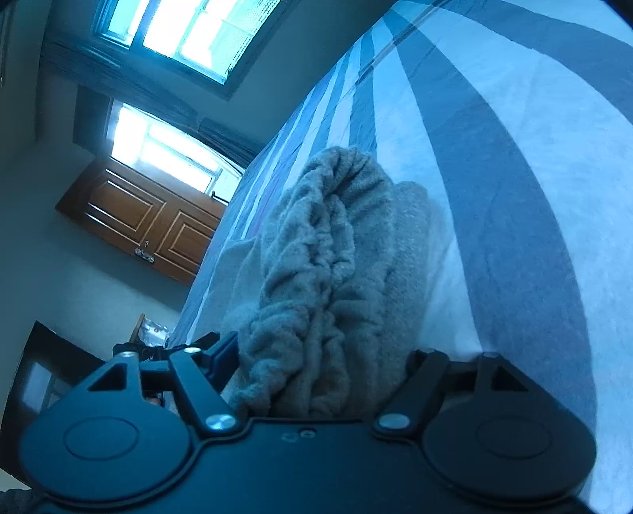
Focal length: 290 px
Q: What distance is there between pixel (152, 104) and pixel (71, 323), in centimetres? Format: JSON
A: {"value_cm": 174.8}
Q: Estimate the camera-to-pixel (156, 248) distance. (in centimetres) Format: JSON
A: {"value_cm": 226.8}
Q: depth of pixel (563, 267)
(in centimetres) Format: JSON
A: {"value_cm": 7.8}
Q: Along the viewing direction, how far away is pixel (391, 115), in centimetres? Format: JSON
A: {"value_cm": 26.7}
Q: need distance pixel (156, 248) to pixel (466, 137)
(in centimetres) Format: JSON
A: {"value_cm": 252.6}
